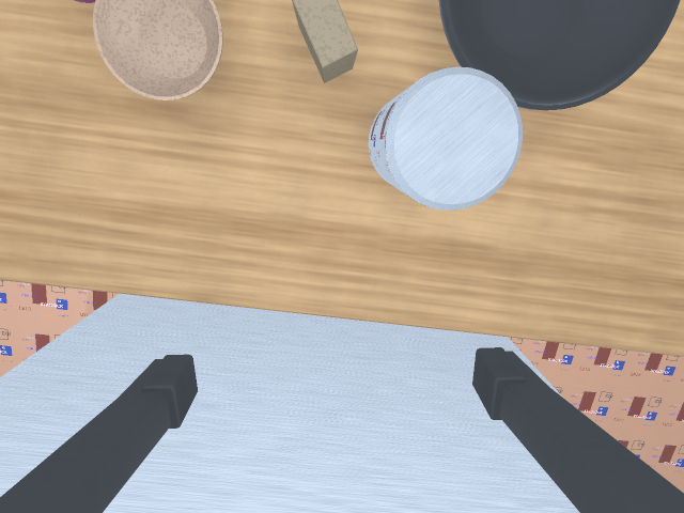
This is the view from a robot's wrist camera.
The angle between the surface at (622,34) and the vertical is 45°.
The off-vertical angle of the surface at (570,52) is 61°.
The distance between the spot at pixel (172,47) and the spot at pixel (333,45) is 0.13 m.
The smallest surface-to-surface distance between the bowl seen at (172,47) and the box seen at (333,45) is 0.05 m.
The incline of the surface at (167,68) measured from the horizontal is 0°.
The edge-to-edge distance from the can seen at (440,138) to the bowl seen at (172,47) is 0.11 m.
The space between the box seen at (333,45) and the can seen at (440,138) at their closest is 0.04 m.
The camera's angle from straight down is 16°.
